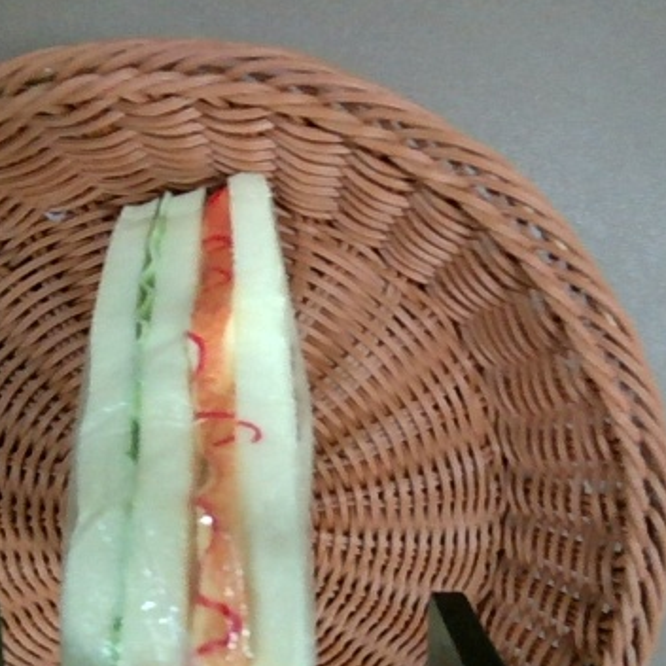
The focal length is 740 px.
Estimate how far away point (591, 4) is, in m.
0.23
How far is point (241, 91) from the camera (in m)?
0.18
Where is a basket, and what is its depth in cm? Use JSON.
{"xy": [500, 377], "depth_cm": 24.1}
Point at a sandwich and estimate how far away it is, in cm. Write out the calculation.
Position in the image: (192, 475)
Opposite edges: (70, 491), (309, 491)
Size in the image = 309 − 70 = 239 px
Physical size ≈ 5.3 cm
Depth = focal length × physical size / size in the image = 740 × 5.3 / 239 = 16.4 cm
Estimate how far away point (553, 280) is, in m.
0.20
